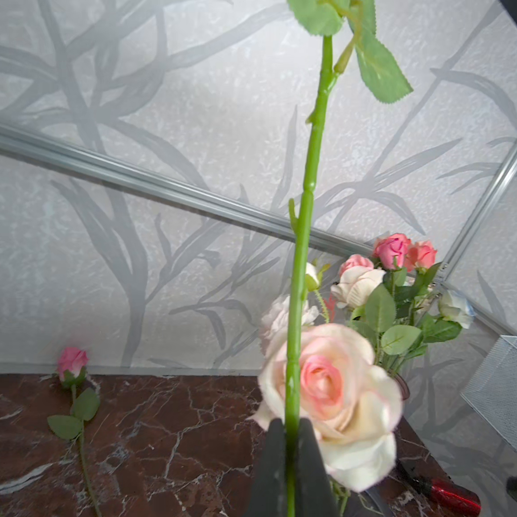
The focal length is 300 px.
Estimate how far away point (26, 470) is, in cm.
42.9
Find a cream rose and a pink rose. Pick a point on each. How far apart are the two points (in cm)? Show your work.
Cream rose: pixel (361, 279), depth ≈ 43.3 cm
Pink rose: pixel (390, 247), depth ≈ 56.3 cm
Offset in the image plane ≈ 9.8 cm
Depth offset = 56.3 − 43.3 = 13.0 cm
Straight-line distance = √(offset in the image plane² + depth offset²) = √(9.8² + 13.0²) = 16.3 cm
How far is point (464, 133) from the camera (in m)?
0.75
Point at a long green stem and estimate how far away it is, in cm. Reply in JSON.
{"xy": [289, 401], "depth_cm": 9.1}
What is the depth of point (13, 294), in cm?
51.6
